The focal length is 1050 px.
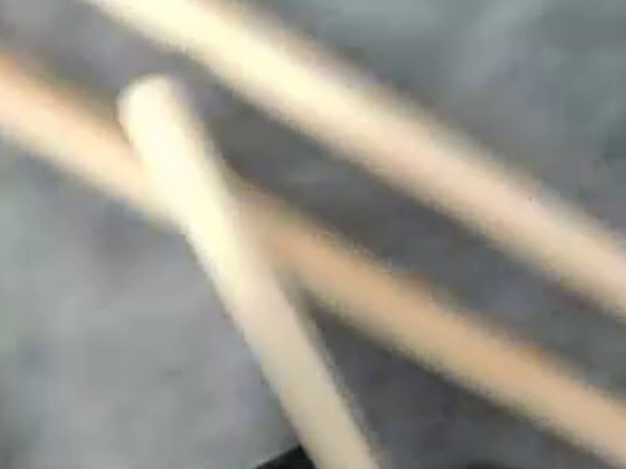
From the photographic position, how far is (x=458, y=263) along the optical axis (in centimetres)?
11.5

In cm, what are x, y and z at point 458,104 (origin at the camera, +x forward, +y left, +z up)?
(11.0, -1.5, 1.3)

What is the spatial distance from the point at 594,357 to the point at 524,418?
11 millimetres

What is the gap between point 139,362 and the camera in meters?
0.124

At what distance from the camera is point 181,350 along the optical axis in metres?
0.122

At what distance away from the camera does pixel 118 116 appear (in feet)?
0.375

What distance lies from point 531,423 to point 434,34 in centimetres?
4.5

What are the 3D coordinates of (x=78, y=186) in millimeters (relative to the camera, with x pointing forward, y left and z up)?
(119, 25, 5)

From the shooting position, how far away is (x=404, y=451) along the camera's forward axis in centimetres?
12.2

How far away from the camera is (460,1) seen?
4.20 inches

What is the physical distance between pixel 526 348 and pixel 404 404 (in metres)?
0.016

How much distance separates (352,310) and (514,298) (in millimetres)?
18

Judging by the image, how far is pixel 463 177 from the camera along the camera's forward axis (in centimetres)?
10.8

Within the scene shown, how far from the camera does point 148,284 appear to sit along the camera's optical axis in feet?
0.396

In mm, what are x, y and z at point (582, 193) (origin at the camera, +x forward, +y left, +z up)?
(111, -29, 4)

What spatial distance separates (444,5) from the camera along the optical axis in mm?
107

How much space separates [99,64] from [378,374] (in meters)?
0.045
